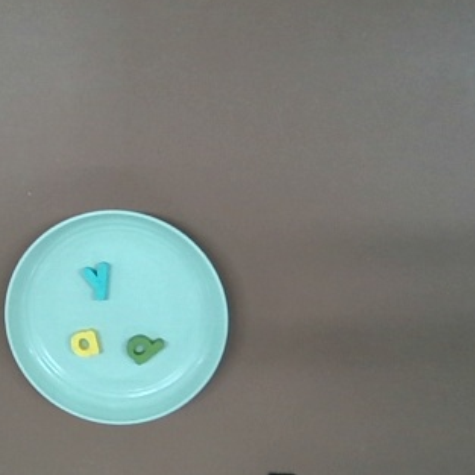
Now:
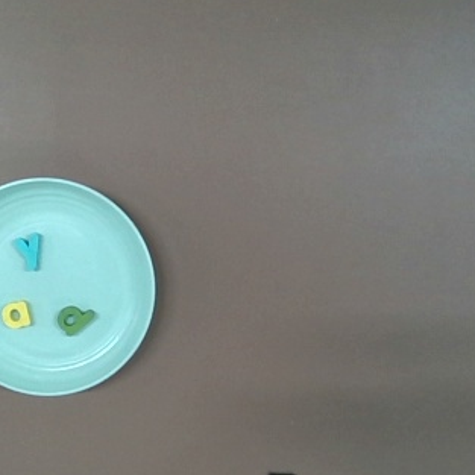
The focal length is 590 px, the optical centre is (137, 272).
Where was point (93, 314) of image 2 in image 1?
[162, 343]
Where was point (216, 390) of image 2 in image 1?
[287, 417]
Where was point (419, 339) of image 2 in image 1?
out of view
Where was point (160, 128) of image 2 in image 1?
[234, 152]
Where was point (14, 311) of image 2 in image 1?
[82, 340]
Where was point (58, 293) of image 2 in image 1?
[127, 322]
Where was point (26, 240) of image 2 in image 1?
[94, 269]
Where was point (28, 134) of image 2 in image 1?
[94, 160]
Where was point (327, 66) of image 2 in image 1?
[417, 84]
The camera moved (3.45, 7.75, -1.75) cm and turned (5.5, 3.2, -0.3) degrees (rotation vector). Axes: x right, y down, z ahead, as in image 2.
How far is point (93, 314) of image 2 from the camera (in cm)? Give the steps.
Same point in image 1: (162, 343)
Lens distortion: small
With the camera's turn undone = (162, 343) rotated by (-5.5, -3.2, 0.3) degrees = (129, 401)
Disparity in y = 401 − 314 = 87 px
Pixels from centre = 401 − 272 = 129 px
Depth = (focal length × move down − pixels from centre × move ahead) ÷ disparity = (590 × 7.75 − 129 × (-1.75)) ÷ 87 = (4572.5 − (-225.75)) ÷ 87 = 4798.25 ÷ 87 = 55.2 cm
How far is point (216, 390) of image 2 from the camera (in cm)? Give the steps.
Same point in image 1: (287, 417)
Lens distortion: small
With the camera's turn undone = (287, 417) rotated by (-5.5, -3.2, 0.3) degrees = (255, 477)
Disparity in y = 477 − 390 = 87 px
Pixels from centre = 477 − 272 = 205 px
Depth = (focal length × move down − pixels from centre × move ahead) ÷ disparity = (590 × 7.75 − 205 × (-1.75)) ÷ 87 = (4572.5 − (-358.75)) ÷ 87 = 4931.25 ÷ 87 = 56.7 cm
